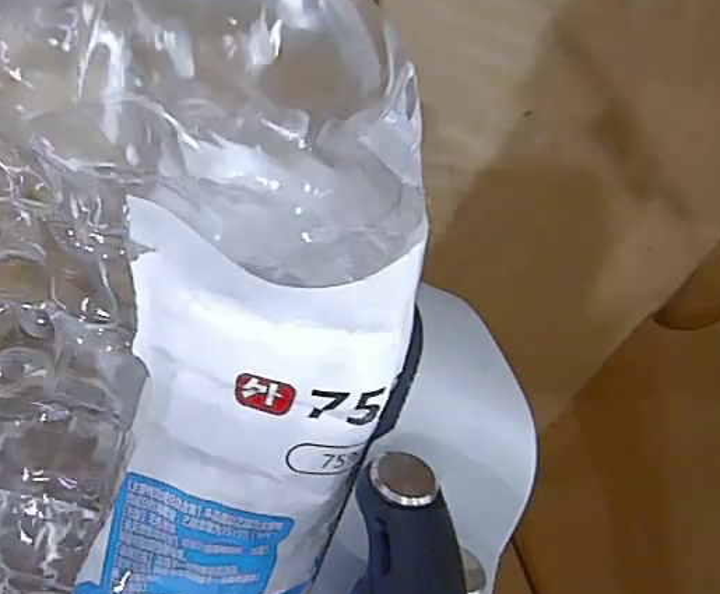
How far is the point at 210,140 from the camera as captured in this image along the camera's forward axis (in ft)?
0.232

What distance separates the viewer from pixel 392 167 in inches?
3.17

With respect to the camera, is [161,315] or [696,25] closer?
[161,315]

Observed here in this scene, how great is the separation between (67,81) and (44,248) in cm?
1.9

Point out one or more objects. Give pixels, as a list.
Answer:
- clear plastic water bottle (141,180)

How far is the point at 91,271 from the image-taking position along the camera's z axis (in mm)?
74

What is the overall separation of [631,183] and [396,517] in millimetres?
144

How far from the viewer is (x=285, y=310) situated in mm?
74

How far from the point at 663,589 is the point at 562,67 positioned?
13.7 centimetres

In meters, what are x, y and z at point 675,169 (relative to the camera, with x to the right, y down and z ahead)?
(0.080, -0.033, 0.199)

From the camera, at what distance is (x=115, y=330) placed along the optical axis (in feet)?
0.249

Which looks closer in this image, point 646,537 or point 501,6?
point 501,6

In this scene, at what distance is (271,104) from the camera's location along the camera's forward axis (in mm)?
73

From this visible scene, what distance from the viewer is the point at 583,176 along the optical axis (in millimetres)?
196

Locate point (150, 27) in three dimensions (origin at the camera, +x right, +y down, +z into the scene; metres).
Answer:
(-0.022, -0.029, 0.069)

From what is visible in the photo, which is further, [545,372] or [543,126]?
[545,372]

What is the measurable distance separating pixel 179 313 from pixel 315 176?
2.1 cm

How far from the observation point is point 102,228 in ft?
0.234
